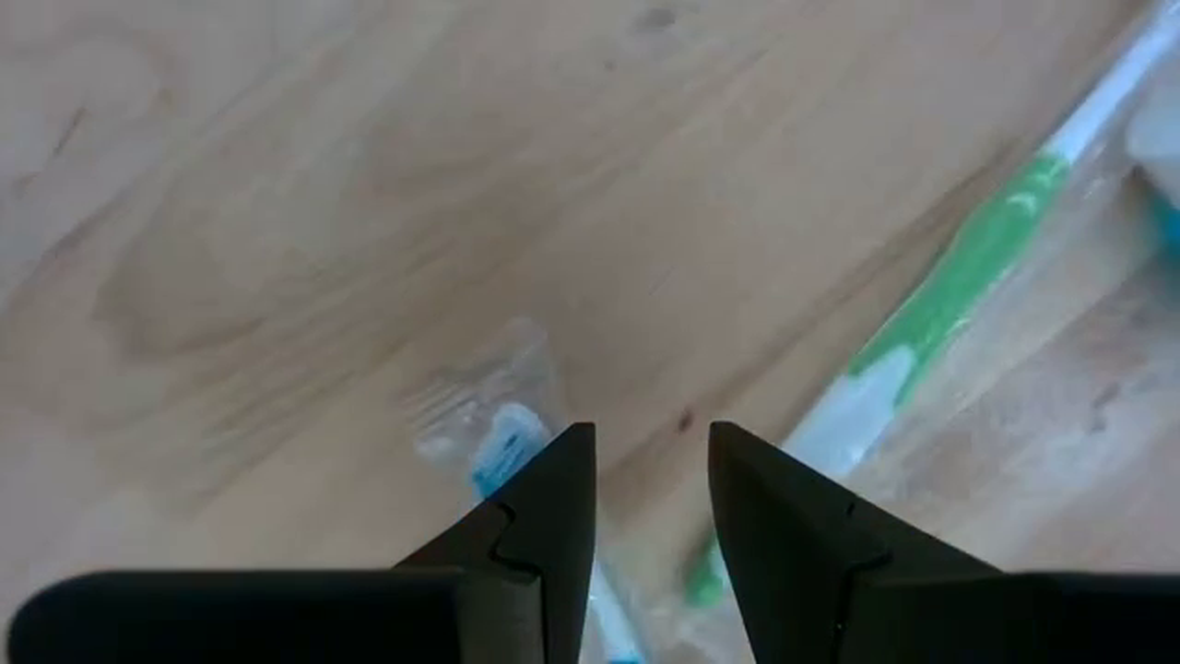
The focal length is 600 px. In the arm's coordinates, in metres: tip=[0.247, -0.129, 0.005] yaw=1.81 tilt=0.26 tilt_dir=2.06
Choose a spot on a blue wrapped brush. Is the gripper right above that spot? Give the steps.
Blue wrapped brush: pixel (493, 443)
Where the gripper would land: (629, 416)
Offset right in the picture ≈ -0.027 m
Offset up in the picture ≈ -0.003 m
Picture right, in the arm's axes = (cos(yaw), sin(yaw)) = (cos(1.81), sin(1.81)) = (-0.237, 0.972)
Picture up, in the arm's axes = (-sin(yaw), cos(yaw)) = (-0.972, -0.237)
Move = offset right × picture right + offset up × picture up = -0.027 × (-0.237, 0.972) + (-0.003) × (-0.972, -0.237) = (0.009, -0.026) m
New position = tip + move = (0.247, -0.129) + (0.009, -0.026) = (0.256, -0.155) m
Length of the move = √(0.009² + (-0.026)²) = 0.028 m
Lined up (within 0.02 m)? 0.028 ≥ 0.02, so no
